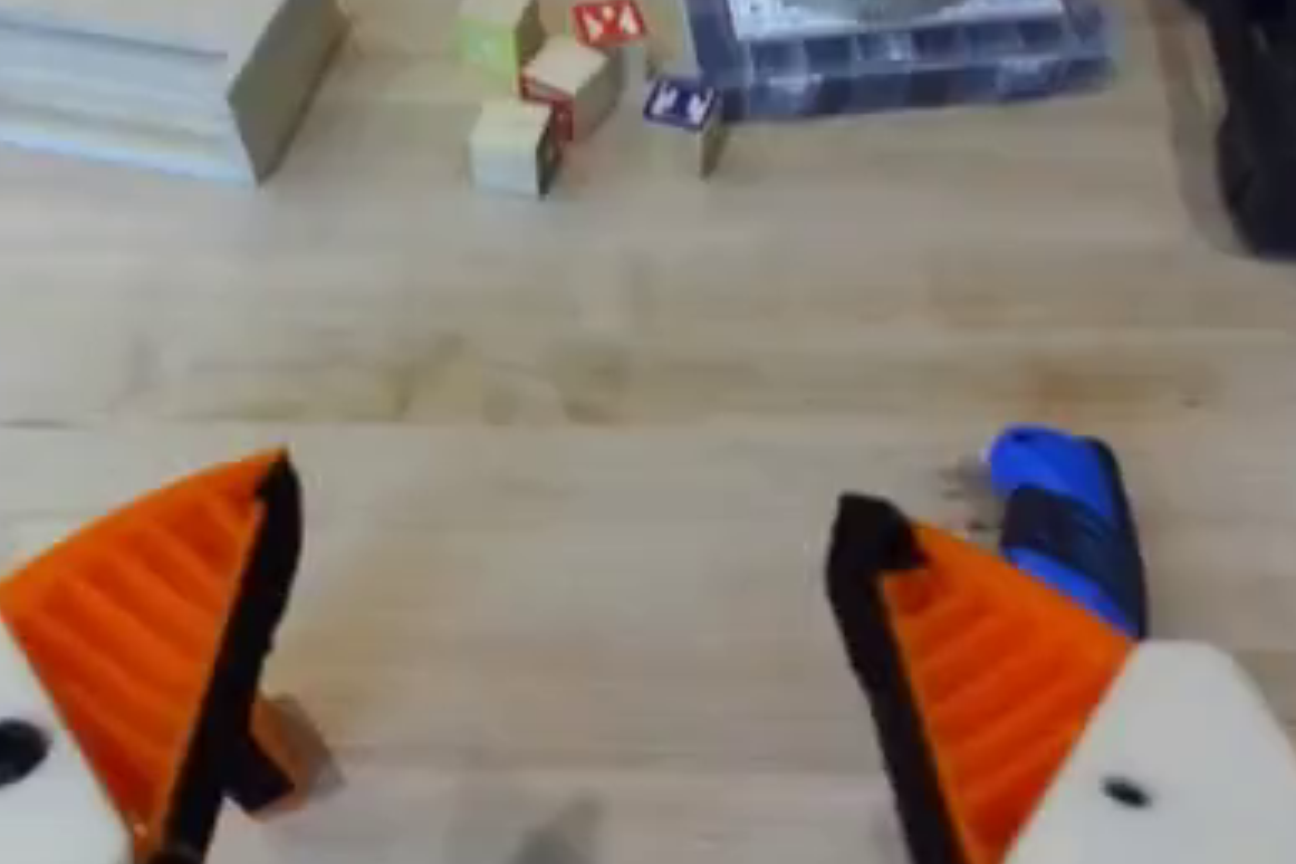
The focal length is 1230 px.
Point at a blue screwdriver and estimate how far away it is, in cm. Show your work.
Pixel: (1066, 517)
Edges: (998, 543), (1134, 522)
Apparent span = sqrt((1134 - 998)^2 + (543 - 522)^2) = 138 px
True span: about 4.5 cm
Depth = focal length * true span / apparent span = 1230 * 4.5 / 138 = 40.1 cm
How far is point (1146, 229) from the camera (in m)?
0.52
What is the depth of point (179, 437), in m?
0.49
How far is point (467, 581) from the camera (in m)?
0.45
